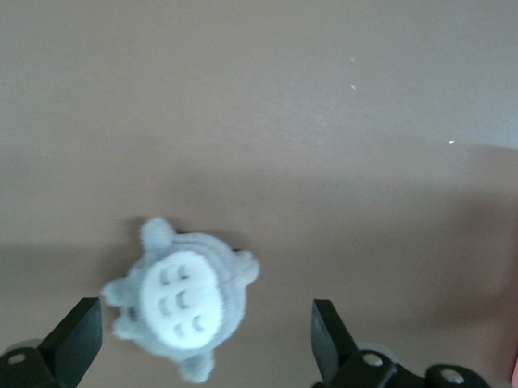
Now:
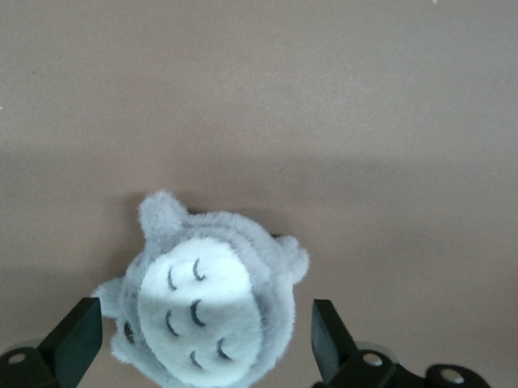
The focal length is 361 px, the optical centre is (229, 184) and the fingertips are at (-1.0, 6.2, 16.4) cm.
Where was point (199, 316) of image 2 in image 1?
[183, 301]
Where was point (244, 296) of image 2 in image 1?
[212, 289]
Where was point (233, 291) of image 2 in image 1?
[205, 286]
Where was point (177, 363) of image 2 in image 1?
[166, 332]
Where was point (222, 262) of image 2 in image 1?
[199, 267]
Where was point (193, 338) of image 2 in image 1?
[177, 316]
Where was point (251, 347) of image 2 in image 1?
[215, 322]
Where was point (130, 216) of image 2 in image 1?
[133, 233]
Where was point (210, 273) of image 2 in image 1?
[191, 274]
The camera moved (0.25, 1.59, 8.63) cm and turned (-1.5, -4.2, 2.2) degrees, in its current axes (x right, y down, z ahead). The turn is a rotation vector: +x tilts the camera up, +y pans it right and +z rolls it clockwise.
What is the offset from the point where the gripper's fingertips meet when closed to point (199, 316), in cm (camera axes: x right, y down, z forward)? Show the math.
Same point in image 1: (183, 301)
Lens distortion: small
With the camera's turn undone = (183, 301) rotated by (1.5, 4.2, -2.2) degrees = (214, 291)
Parallax in y = 291 - 316 = -25 px
Pixels from centre = 291 - 184 = 107 px
Depth = (focal length * move down - pixels from centre * move ahead) / parallax = (361 * 1.59 - 107 * 8.63) / (-25) = (573.99 - 923.41) / (-25) = -349.42 / (-25) = 14.0 cm
Right of the camera = (x - centre x) * depth / focal length = (199 - 229) * 14.0 / 361 = -1.2 cm
Down from the camera = (y - centre y) * depth / focal length = (316 - 184) * 14.0 / 361 = 5.1 cm
Offset = (right, down, depth) - fingertips = (-1.2, 5.1, 14.0) - (-1.0, 6.2, 16.4) = (-0.2, -1.1, -2.4) cm
Between the fingers? maybe
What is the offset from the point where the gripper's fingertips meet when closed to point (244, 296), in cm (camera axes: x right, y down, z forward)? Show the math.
Same point in image 1: (212, 289)
Lens distortion: small
With the camera's turn undone = (212, 289) rotated by (1.5, 4.2, -2.2) degrees = (242, 279)
Parallax in y = 279 - 296 = -17 px
Pixels from centre = 279 - 184 = 95 px
Depth = (focal length * move down - pixels from centre * move ahead) / parallax = (361 * 1.59 - 95 * 8.63) / (-17) = (573.99 - 819.85) / (-17) = -245.86 / (-17) = 14.5 cm
Right of the camera = (x - centre x) * depth / focal length = (244 - 229) * 14.5 / 361 = 0.6 cm
Down from the camera = (y - centre y) * depth / focal length = (296 - 184) * 14.5 / 361 = 4.5 cm
Offset = (right, down, depth) - fingertips = (0.6, 4.5, 14.5) - (-1.0, 6.2, 16.4) = (1.6, -1.7, -1.9) cm
Between the fingers? no
